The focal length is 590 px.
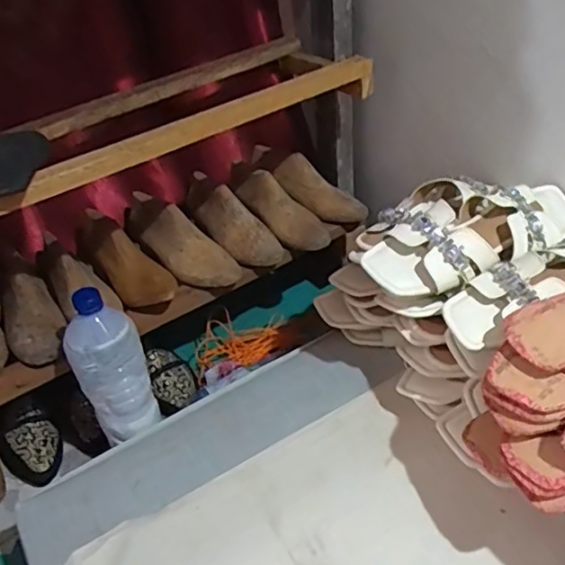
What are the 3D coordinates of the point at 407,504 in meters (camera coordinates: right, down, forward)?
(0.131, 0.233, 0.616)

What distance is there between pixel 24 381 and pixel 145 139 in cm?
34.2

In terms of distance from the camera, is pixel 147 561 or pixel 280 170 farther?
pixel 280 170

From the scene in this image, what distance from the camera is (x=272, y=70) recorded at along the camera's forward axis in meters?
0.954

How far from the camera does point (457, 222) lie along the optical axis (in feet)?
2.244

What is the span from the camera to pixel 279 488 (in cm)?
63.6

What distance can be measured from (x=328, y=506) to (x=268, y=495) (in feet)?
0.214

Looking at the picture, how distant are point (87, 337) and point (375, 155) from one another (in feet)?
1.960

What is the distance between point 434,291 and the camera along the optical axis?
0.618 meters

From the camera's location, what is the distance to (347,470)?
0.653 m

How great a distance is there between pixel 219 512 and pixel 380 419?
218 mm

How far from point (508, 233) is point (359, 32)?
1.415 ft

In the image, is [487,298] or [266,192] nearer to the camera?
[487,298]

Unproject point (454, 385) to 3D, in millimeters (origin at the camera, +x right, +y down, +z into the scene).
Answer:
(191, 114, 649)

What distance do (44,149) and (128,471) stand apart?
0.449 meters

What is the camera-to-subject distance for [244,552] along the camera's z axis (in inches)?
22.86

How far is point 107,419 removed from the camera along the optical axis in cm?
74.7

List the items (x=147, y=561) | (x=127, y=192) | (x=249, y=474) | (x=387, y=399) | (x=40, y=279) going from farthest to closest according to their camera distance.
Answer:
(x=127, y=192) → (x=40, y=279) → (x=387, y=399) → (x=249, y=474) → (x=147, y=561)

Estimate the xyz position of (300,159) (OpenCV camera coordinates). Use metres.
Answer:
(0.031, -0.206, 0.984)

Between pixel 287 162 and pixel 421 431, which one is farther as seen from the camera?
pixel 287 162

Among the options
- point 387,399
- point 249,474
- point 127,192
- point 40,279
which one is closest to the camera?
point 249,474

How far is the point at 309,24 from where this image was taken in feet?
3.117

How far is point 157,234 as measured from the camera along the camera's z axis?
920 mm
